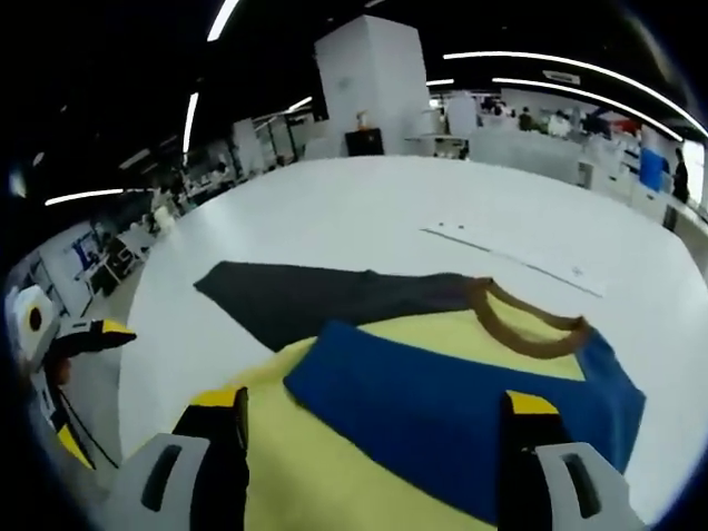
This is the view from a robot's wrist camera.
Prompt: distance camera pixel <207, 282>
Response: Roughly 37.3 centimetres.

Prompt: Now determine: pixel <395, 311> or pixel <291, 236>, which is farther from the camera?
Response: Pixel <291, 236>.

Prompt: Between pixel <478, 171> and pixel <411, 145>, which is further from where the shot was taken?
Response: Pixel <411, 145>.

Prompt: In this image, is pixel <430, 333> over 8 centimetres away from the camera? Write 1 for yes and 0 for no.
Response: 1

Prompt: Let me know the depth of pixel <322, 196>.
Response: Roughly 64.8 centimetres.

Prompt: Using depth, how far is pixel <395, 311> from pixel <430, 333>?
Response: Roughly 4.3 centimetres.

